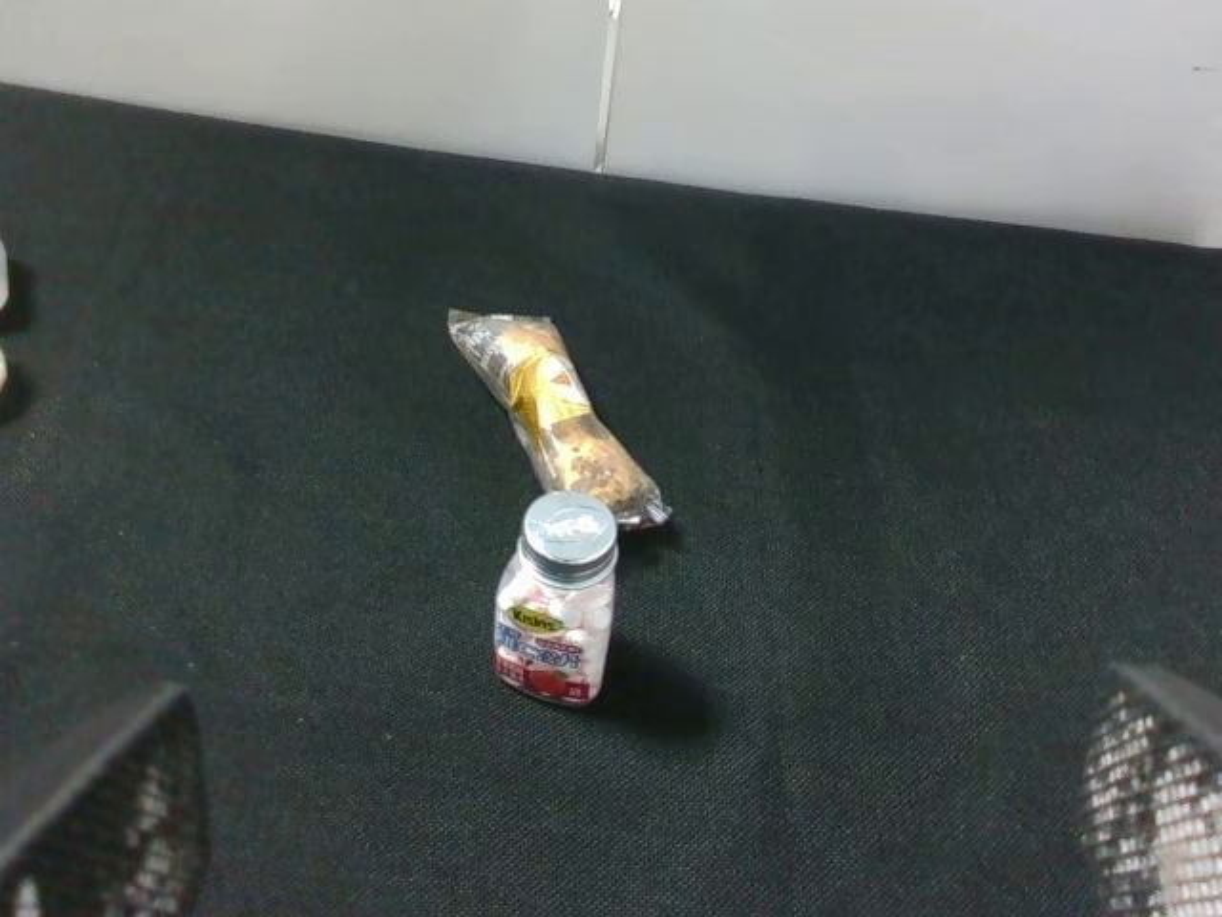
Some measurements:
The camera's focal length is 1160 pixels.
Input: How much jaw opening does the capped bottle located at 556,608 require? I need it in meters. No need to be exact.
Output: ~0.04 meters
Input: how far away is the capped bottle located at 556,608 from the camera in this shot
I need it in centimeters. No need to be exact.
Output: ~38 centimeters
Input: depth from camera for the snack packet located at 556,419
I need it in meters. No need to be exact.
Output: ~0.47 meters
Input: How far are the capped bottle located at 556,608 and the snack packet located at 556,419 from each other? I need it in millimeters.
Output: ~111 millimeters
